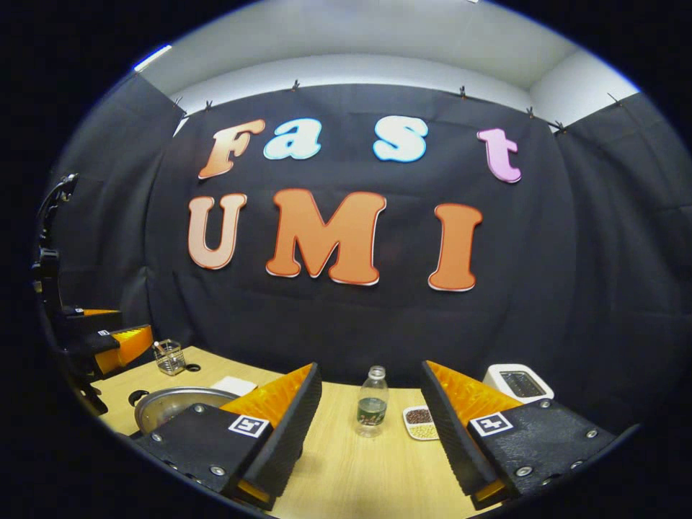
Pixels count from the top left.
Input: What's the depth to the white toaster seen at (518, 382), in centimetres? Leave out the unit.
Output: 32.1
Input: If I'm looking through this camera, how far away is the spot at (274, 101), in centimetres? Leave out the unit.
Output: 71.3
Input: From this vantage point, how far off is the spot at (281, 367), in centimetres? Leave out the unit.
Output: 72.9
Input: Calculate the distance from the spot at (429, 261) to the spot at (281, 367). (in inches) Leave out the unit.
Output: 26.1
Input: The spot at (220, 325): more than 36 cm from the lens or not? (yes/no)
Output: Yes.
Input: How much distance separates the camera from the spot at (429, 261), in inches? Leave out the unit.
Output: 26.2
